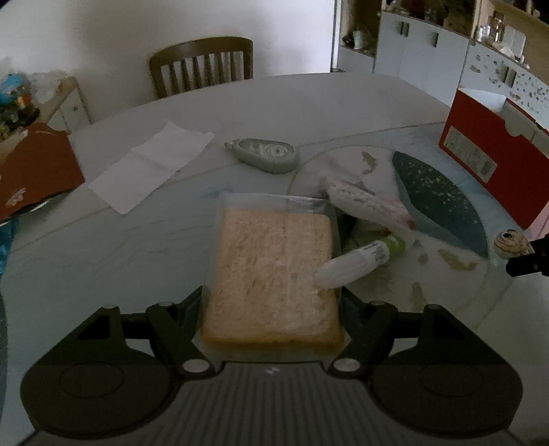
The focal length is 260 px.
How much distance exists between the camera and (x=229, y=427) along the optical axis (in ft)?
0.127

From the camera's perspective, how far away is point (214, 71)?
1.004 metres

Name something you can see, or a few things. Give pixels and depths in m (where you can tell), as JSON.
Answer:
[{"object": "green band", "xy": [394, 245]}, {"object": "clear wrapper", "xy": [275, 274]}, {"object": "pale pink-tinted packet", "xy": [369, 202], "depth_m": 0.178}, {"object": "grey tape dispenser", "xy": [264, 154], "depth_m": 0.293}]

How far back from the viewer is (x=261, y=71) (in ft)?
3.685

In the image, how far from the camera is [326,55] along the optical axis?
1.173 meters

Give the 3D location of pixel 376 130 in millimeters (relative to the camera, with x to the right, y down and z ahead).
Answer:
(166, -157, 365)

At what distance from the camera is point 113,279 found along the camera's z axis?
0.204 meters

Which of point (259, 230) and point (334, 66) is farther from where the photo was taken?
point (334, 66)

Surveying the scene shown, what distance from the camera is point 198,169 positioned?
29.9cm

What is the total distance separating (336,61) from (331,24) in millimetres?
1940

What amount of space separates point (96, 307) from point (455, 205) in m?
0.408

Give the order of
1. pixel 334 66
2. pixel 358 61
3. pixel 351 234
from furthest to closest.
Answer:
pixel 334 66 → pixel 358 61 → pixel 351 234

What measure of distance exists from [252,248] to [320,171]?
174mm

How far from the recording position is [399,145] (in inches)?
13.33

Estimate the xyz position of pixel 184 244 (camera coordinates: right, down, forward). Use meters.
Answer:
(-0.081, 0.015, 0.229)

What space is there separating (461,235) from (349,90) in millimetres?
391

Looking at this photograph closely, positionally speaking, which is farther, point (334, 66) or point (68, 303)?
point (334, 66)

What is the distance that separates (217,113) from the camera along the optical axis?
395 millimetres
